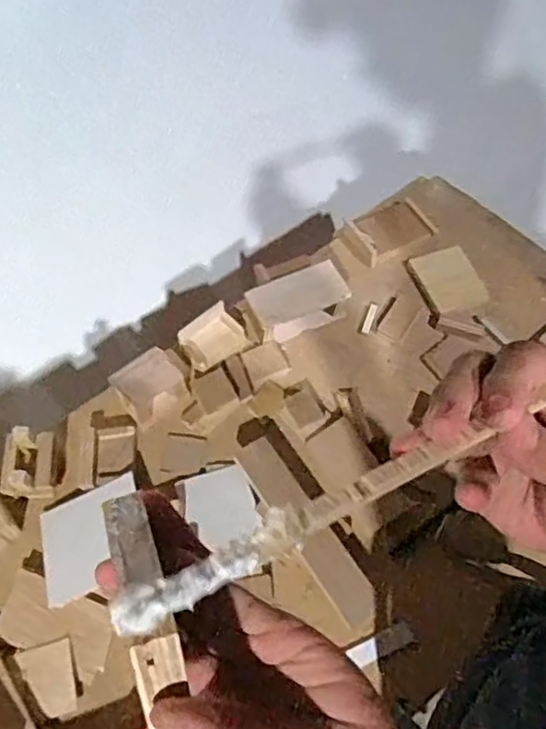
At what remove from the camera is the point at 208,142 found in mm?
1269

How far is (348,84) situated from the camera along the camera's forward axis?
1462 millimetres

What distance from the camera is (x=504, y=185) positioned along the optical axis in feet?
6.274

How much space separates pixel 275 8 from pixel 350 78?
0.286 metres

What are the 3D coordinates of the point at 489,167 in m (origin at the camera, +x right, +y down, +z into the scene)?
(0.616, -0.570, 1.868)

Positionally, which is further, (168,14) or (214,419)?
(168,14)

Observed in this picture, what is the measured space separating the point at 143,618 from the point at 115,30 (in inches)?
44.22

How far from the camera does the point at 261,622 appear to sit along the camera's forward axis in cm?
29.1

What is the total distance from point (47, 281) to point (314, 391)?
59.0cm

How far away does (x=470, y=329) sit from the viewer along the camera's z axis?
0.903 meters

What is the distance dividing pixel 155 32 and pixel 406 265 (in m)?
0.645

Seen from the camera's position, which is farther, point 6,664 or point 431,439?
point 6,664

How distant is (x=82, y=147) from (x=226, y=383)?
589mm

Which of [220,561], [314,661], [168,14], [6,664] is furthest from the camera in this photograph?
[168,14]

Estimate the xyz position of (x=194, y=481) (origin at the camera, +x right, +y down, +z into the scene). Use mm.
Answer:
(-98, 143, 781)

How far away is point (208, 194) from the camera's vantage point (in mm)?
1300

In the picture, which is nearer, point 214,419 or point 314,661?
point 314,661

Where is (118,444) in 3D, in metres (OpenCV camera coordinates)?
(-0.201, 0.103, 0.808)

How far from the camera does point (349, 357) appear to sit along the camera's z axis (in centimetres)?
88.9

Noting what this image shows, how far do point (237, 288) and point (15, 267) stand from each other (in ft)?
1.450

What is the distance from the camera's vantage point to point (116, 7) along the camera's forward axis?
1.053m

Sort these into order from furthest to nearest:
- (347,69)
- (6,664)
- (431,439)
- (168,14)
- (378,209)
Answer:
1. (347,69)
2. (168,14)
3. (378,209)
4. (6,664)
5. (431,439)

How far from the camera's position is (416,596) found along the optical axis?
72.9 centimetres
